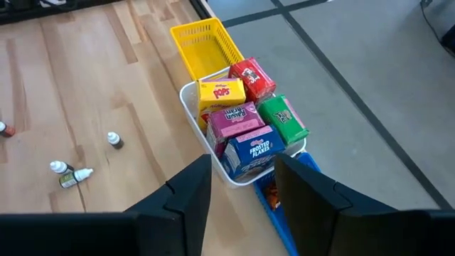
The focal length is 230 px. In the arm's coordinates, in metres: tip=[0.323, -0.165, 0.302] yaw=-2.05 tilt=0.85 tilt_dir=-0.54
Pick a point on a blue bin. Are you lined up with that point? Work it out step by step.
Blue bin: pixel (284, 206)
Going straight down, the gripper lands at: (218, 225)
Offset right in the picture: about 0.013 m
Offset up in the picture: about -0.020 m, after correcting for the viewing angle (in raw pixels, the point is above the landing spot)
Picture right, in the arm's axes = (cos(yaw), sin(yaw)) = (cos(-2.05), sin(-2.05)) = (-0.461, -0.887)
Picture up, in the arm's axes = (-sin(yaw), cos(yaw)) = (0.887, -0.461)
Move = offset right * picture right + offset up * picture up = 0.013 * (-0.461, -0.887) + (-0.020) * (0.887, -0.461) = (-0.024, -0.002) m
Target = tip + move = (0.323, -0.165) + (-0.024, -0.002) = (0.299, -0.167) m
Length of the move = sqrt((-0.024)^2 + (-0.002)^2) = 0.024 m
Lined up (within 0.02 m)? 0.024 >= 0.02, so no
